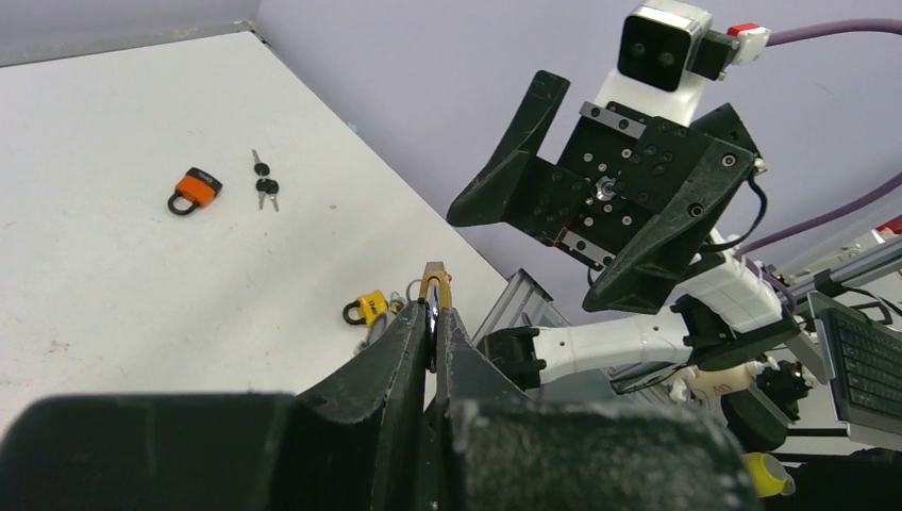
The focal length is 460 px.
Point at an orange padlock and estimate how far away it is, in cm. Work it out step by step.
Location: (198, 186)
Endpoints: (177, 214), (209, 175)
Apparent size = √((209 - 177)² + (214 - 175)²) = 50 px
Real size ≈ 6.8 cm
Distance = focal length × real size / apparent size = 460 × 6.8 / 50 = 62.6 cm
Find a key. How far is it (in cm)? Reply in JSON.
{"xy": [261, 167], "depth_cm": 71.3}
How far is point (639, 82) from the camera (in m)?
0.277
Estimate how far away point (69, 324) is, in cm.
47.1
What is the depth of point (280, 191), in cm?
71.5
